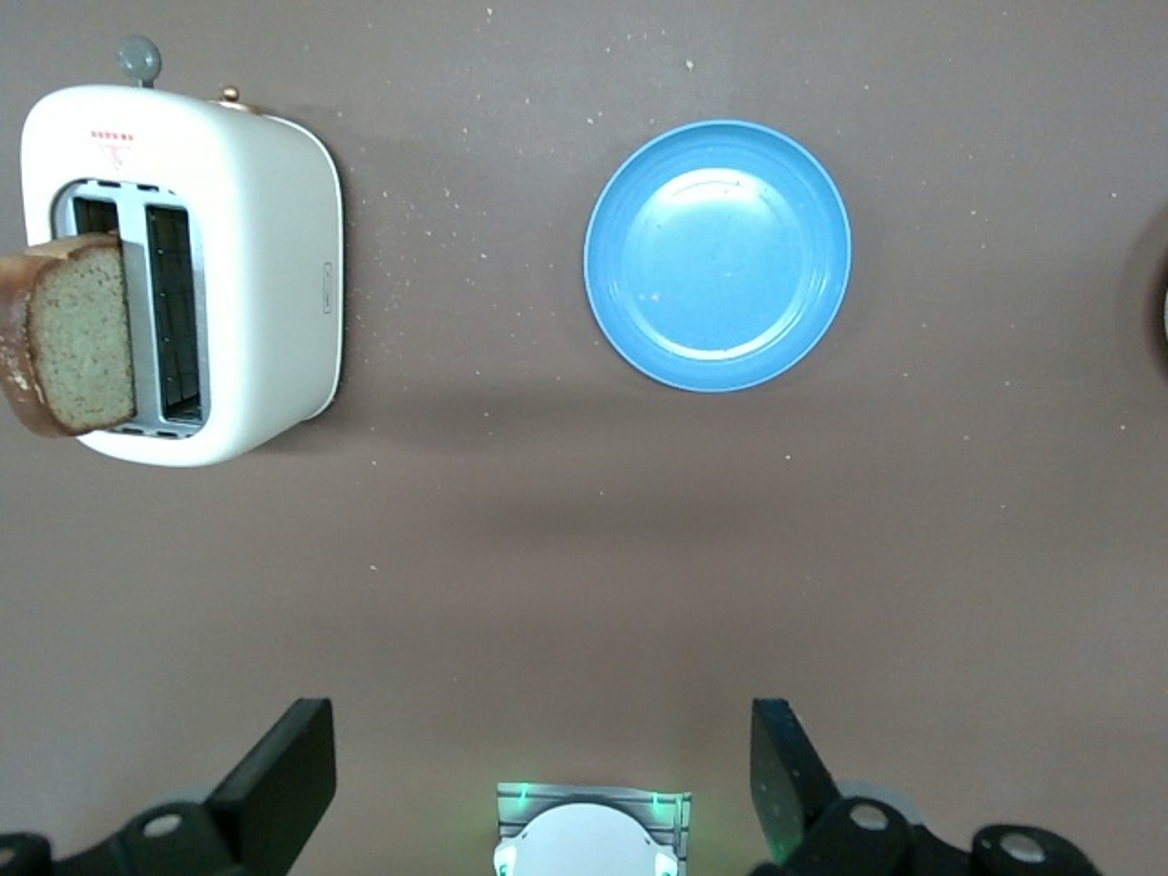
Q: How wide must the gripper open to fit around the empty blue plate?
A: 199mm
Q: How far back from the lens is the empty blue plate?
A: 544mm
Q: I want to know how far the white toaster is from the camera.
A: 416mm
Q: how far the empty blue plate at (718, 256) from the white toaster at (245, 276)
A: 332mm
